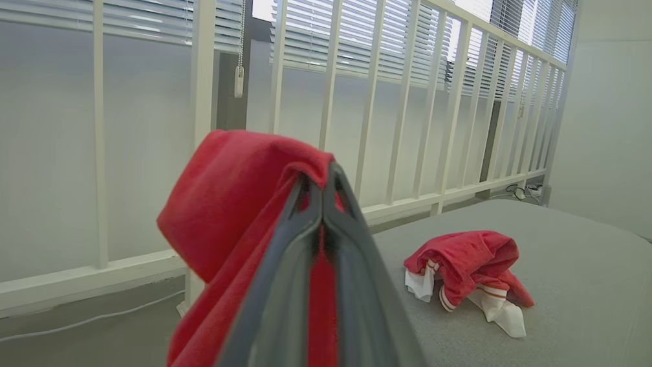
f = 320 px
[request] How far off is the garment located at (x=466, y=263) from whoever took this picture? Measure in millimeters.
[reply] Its depth is about 477 millimeters.
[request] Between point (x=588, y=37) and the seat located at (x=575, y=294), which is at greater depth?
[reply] Point (x=588, y=37).
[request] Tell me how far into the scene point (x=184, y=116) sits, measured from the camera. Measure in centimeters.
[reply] That's 90.5 centimeters.
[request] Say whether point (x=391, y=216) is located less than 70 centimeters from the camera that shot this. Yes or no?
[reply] No
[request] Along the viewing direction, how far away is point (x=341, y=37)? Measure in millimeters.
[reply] Approximately 1036 millimeters.
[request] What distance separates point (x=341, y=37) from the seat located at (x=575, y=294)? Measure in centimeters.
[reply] Best guess: 91.4 centimeters.
